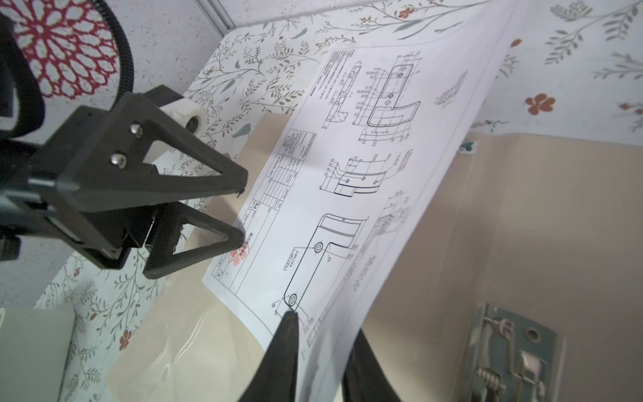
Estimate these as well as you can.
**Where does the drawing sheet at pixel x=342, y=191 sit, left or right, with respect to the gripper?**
right

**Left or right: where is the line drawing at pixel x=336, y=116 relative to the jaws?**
right

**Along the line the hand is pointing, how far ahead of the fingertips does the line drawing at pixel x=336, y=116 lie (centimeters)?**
18.3

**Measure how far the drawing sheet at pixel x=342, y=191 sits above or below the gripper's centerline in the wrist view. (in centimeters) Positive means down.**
-0.3

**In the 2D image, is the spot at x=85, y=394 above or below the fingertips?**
below

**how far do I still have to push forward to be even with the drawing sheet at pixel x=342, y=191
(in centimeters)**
11.2

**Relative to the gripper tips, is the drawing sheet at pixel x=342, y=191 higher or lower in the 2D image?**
higher

